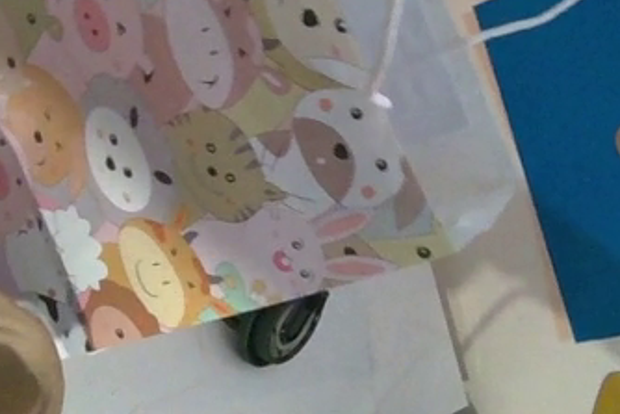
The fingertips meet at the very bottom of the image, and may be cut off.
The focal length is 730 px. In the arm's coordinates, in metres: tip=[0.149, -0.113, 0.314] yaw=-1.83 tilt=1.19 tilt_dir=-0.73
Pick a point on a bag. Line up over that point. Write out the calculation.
Bag: at (167, 149)
Going straight down, the gripper lands: left of the picture
Gap right in the picture ≈ 0.120 m
Gap up in the picture ≈ 0.138 m
Picture right, in the arm's axes = (cos(yaw), sin(yaw)) = (cos(-1.83), sin(-1.83)) = (-0.256, -0.967)
Picture up, in the arm's axes = (-sin(yaw), cos(yaw)) = (0.967, -0.256)
Move = gap right · picture right + gap up · picture up = 0.120 · (-0.256, -0.967) + 0.138 · (0.967, -0.256) = (0.103, -0.151) m
Goal = tip + move = (0.149, -0.113) + (0.103, -0.151) = (0.252, -0.264) m
Length of the move = √(0.103² + (-0.151)²) = 0.183 m
Already lined up (within 0.02 m)? 0.183 ≥ 0.02, so no
